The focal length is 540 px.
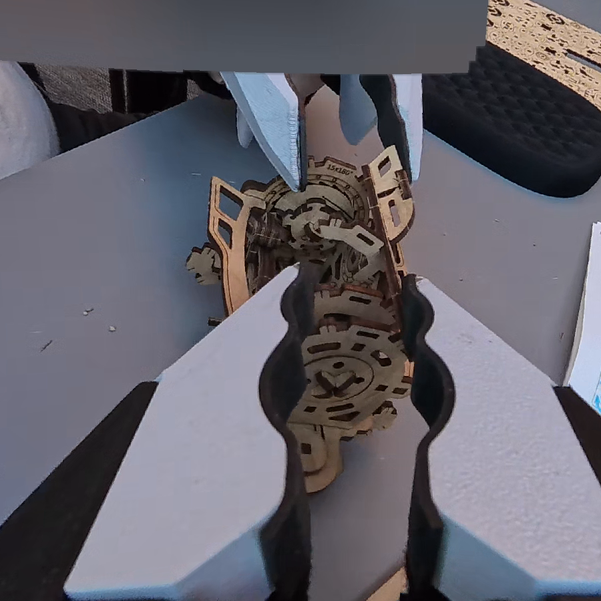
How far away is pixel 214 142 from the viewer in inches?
11.89

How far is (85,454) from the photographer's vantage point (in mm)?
85

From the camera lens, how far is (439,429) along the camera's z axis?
9.0cm

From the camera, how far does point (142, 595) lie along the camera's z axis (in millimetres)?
64

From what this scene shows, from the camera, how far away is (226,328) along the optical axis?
0.11 m

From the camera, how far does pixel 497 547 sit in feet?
0.21

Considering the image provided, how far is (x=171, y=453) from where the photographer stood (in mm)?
83

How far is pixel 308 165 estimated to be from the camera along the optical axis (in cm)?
18.9
